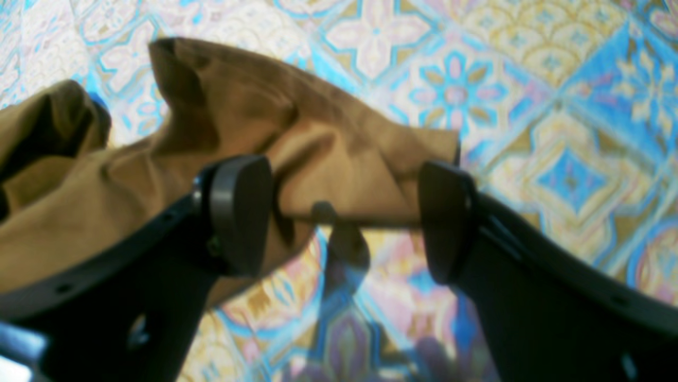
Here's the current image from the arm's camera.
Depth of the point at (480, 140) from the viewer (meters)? 0.194
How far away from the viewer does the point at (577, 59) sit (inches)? 7.8
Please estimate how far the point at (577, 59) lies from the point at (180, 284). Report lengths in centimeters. 26.3
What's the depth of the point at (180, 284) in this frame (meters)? 0.074
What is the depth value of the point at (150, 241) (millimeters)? 67
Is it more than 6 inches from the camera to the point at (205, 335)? yes
